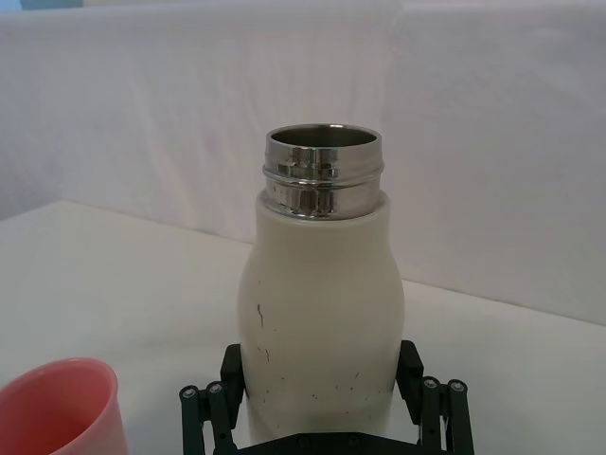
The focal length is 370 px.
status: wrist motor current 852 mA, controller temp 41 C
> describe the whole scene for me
A cream bottle with a bare shiny metal neck stands upright between two black gripper fingers. A pink cup is partly visible in the lower left corner. The surface and the backdrop behind it are both plain and whitish.
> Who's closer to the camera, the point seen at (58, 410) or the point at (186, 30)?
The point seen at (58, 410)
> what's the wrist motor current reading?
852 mA
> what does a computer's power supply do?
It converts mains AC into the low-voltage DC that the components run on.
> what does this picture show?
A robot gripper's black fingers around a cream bottle with a metal neck, with part of a pink cup at the lower left.
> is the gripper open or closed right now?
It's partly open, with its fingers on either side of the bottle.
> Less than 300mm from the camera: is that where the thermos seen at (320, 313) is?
Yes
